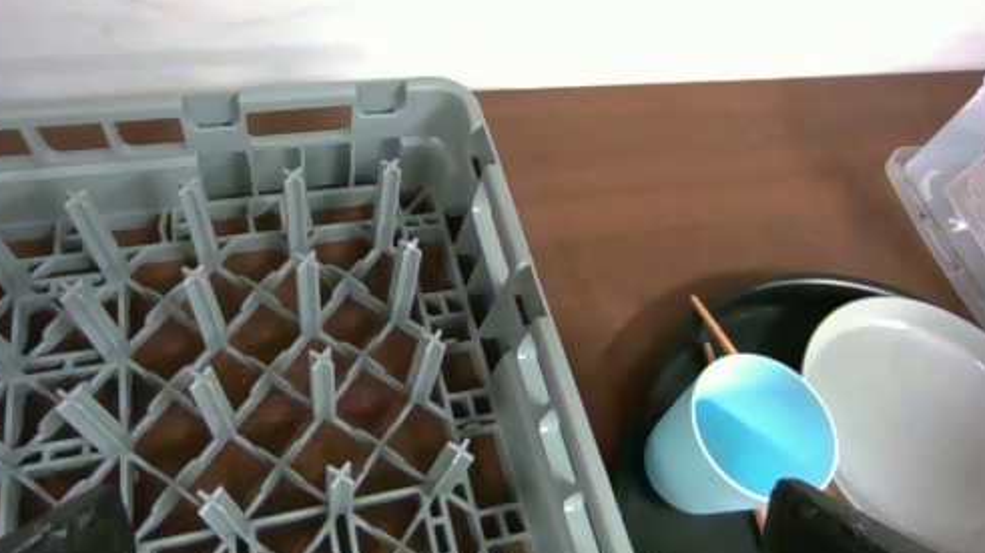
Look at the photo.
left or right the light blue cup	Right
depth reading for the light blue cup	0.35 m
